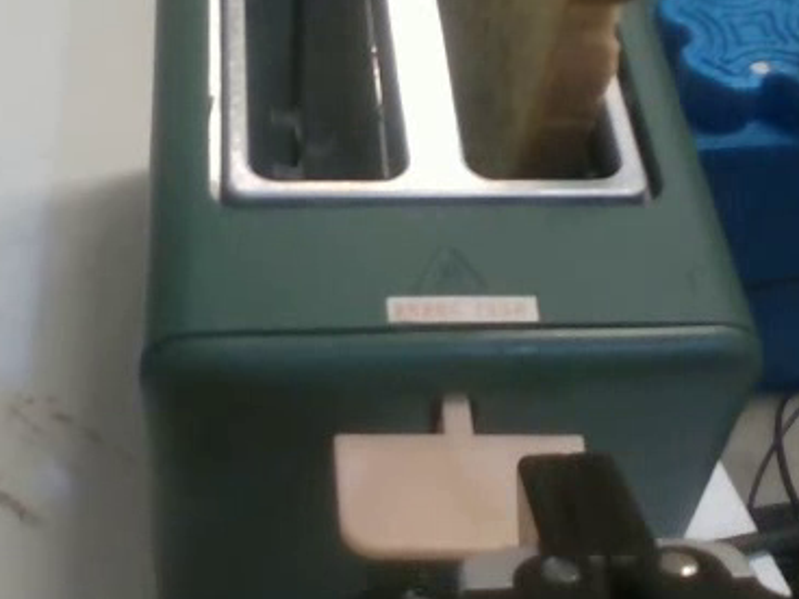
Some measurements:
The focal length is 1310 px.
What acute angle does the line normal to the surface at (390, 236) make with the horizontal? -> 89°
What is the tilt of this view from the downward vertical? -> 40°
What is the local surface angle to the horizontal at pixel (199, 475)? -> 90°
